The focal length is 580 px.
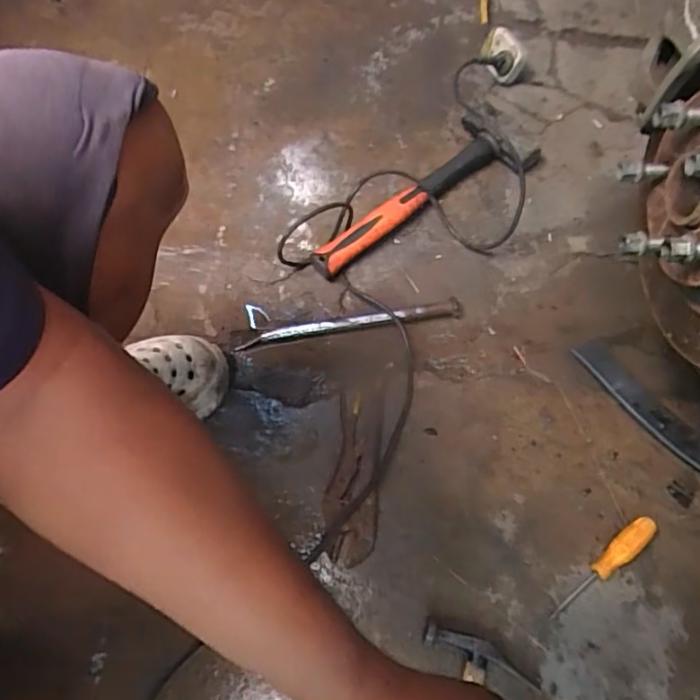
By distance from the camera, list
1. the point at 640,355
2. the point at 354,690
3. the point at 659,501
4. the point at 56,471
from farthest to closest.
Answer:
the point at 640,355 > the point at 659,501 > the point at 354,690 > the point at 56,471

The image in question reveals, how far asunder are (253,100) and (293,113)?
7.0cm

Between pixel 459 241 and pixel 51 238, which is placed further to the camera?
pixel 459 241

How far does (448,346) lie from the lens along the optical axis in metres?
0.782

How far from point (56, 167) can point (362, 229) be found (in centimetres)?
53.2

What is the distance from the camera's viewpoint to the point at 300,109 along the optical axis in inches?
35.62

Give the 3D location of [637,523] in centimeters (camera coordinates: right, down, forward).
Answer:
(32.1, 19.3, 64.1)

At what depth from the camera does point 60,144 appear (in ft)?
0.986

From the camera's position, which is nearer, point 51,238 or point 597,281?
point 51,238

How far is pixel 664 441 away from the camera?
0.698 meters

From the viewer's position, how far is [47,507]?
28.8 centimetres

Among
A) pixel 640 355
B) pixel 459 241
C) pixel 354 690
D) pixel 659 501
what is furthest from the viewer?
pixel 459 241

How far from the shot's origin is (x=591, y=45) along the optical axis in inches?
39.65

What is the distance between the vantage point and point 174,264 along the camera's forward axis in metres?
0.813

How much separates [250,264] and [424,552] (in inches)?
17.62

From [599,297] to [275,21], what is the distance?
2.389 feet

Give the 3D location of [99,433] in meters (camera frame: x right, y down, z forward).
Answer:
(-0.119, 0.040, 0.281)

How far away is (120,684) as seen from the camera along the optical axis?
1.976ft

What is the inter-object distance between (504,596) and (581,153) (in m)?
0.677

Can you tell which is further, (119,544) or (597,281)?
(597,281)

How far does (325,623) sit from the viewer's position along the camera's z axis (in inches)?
12.73

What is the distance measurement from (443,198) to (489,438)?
0.364m

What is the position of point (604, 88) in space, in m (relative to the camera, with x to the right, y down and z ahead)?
(0.433, -0.446, 0.961)
